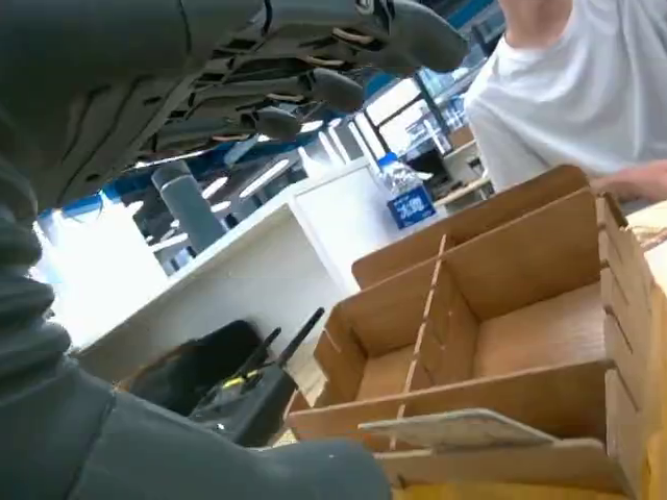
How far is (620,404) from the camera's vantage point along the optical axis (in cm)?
13.9

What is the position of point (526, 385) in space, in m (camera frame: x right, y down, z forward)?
(0.078, 0.055, 0.174)

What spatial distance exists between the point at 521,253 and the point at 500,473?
0.435 feet

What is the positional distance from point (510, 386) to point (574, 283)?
104 millimetres

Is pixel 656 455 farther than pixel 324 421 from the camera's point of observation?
No

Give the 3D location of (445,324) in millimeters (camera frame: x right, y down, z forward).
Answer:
(68, 45, 268)

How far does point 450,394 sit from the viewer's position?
20.0 cm

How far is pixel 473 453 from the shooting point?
0.171 meters

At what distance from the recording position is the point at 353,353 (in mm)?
355

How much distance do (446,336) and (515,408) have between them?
83mm

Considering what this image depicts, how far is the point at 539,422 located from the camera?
17.9 centimetres

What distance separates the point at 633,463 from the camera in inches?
5.18

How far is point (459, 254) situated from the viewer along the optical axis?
280 mm

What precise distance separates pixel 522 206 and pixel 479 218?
0.098ft

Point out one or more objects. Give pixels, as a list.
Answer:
- card (455, 427)

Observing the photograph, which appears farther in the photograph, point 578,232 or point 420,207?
point 420,207

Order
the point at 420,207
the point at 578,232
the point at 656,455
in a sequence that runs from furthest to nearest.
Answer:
the point at 420,207 > the point at 578,232 > the point at 656,455

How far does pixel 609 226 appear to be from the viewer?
197 millimetres
